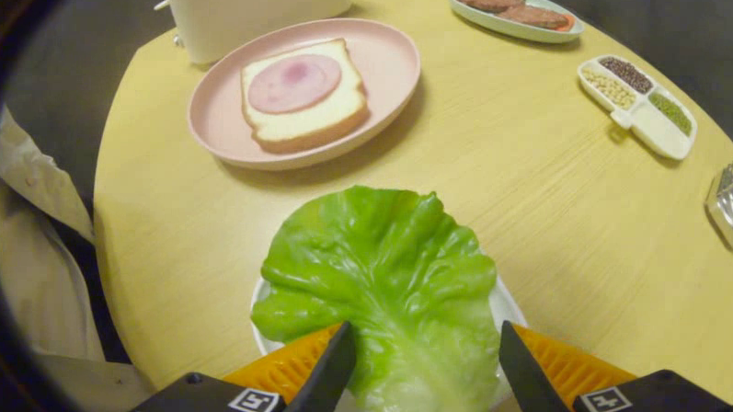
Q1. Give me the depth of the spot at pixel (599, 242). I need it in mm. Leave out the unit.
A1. 166

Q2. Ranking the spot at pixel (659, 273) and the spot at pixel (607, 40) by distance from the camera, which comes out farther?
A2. spot at pixel (607, 40)

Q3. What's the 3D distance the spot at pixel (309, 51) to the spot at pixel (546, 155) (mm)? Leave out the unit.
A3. 240

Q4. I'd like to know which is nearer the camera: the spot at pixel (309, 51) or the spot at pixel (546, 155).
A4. spot at pixel (546, 155)

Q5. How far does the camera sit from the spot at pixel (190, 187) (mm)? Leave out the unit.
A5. 221

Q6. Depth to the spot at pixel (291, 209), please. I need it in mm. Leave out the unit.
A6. 200

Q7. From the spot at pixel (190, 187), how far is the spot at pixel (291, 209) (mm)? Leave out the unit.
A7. 102

